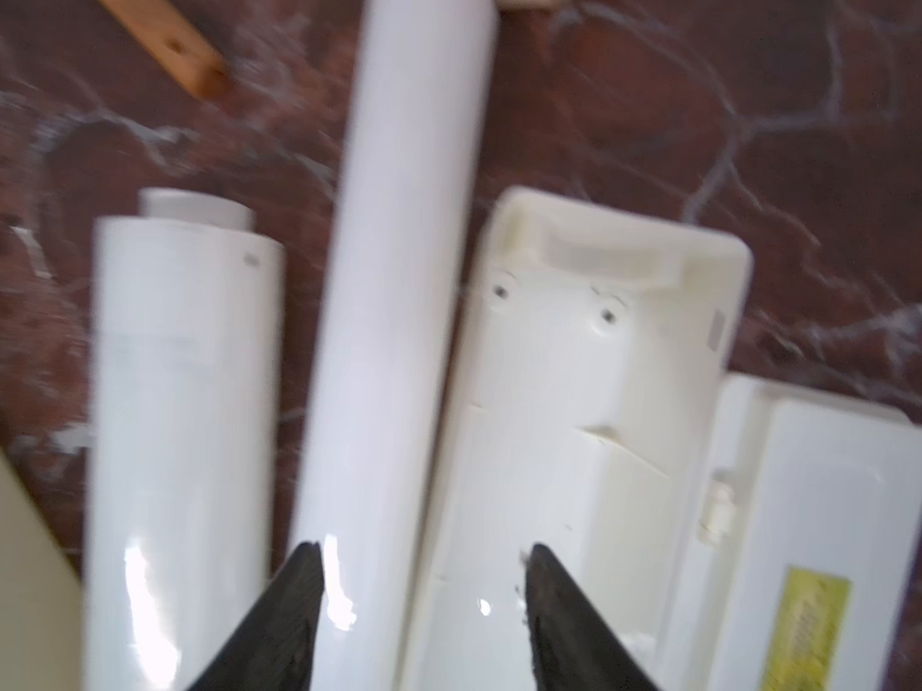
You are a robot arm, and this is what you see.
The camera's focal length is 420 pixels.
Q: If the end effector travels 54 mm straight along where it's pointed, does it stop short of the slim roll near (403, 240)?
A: yes
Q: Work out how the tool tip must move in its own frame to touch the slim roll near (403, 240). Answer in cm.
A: 0.8 cm to the left; 4.3 cm up; 9.7 cm forward
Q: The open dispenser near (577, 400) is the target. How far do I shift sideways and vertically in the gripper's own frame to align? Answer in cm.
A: 7.9 cm to the right; 3.9 cm down
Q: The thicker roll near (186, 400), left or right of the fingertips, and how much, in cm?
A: 8.8 cm to the left
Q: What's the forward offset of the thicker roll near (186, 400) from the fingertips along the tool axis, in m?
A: 0.064 m
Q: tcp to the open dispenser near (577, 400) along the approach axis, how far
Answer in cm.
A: 11.1 cm
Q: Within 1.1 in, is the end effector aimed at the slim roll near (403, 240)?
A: no
